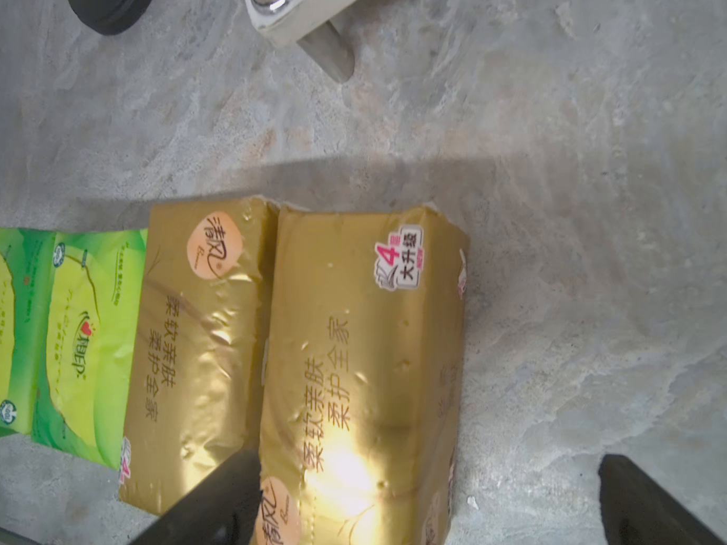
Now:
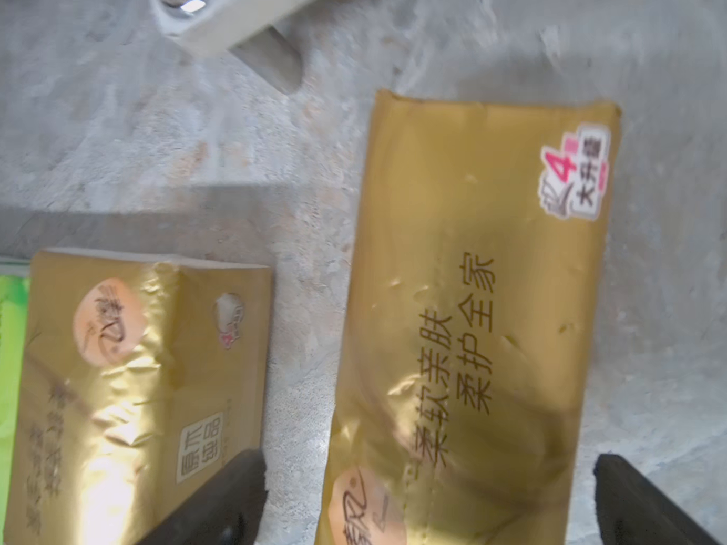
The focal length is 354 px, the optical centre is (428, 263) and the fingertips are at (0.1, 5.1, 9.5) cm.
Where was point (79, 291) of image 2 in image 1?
[191, 225]
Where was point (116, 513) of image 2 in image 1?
[217, 402]
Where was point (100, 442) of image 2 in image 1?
[207, 340]
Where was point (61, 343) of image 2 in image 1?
[176, 266]
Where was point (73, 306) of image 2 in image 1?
[186, 236]
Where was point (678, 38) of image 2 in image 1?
out of view
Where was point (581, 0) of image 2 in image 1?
out of view
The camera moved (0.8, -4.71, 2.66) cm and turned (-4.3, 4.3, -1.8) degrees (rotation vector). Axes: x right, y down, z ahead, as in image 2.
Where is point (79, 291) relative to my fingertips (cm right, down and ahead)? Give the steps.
Match in image 1: (191, 225)
Lens distortion: small
With the camera's turn undone = (191, 225) rotated by (4.3, -4.3, 1.8) degrees = (149, 186)
Disparity in y = 186 - 291 = -105 px
Pixels from centre = 186 - 263 = -77 px
Depth = (focal length * move down - pixels from centre * move ahead) / disparity = (354 * (-4.71) - (-77) * 2.66) / (-105) = (-1667.34 - (-204.82)) / (-105) = -1462.52 / (-105) = 13.9 cm
Right of the camera = (x - centre x) * depth / focal length = (79 - 428) * 13.9 / 354 = -13.7 cm
Down from the camera = (y - centre y) * depth / focal length = (291 - 263) * 13.9 / 354 = 1.1 cm
From the fingertips = (right, down, depth) - fingertips = (-13.7, 1.1, 13.9) - (0.1, 5.1, 9.5) = (-13.8, -4.0, 4.4) cm
Between the fingers? no
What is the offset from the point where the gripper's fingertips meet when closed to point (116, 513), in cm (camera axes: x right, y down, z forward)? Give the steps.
Match in image 1: (217, 402)
Lens distortion: small
With the camera's turn undone = (217, 402) rotated by (4.3, -4.3, 1.8) degrees = (181, 371)
Disparity in y = 371 - 513 = -142 px
Pixels from centre = 371 - 263 = 108 px
Depth = (focal length * move down - pixels from centre * move ahead) / disparity = (354 * (-4.71) - 108 * 2.66) / (-142) = (-1667.34 - 287.28) / (-142) = -1954.62 / (-142) = 13.8 cm
Right of the camera: about -12.2 cm
Down from the camera: about 9.1 cm
From the fingertips = (right, down, depth) - fingertips = (-12.2, 9.1, 13.8) - (0.1, 5.1, 9.5) = (-12.3, 4.0, 4.3) cm
Between the fingers? no
